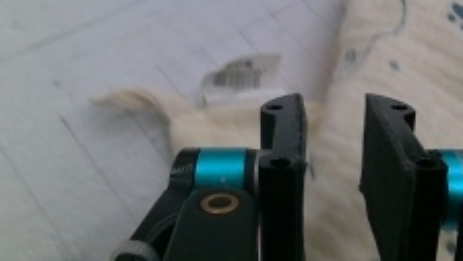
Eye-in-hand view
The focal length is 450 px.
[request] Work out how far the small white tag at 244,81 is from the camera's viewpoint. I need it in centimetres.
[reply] Roughly 18.0cm.
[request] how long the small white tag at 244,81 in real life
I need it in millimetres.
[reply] Roughly 30mm.
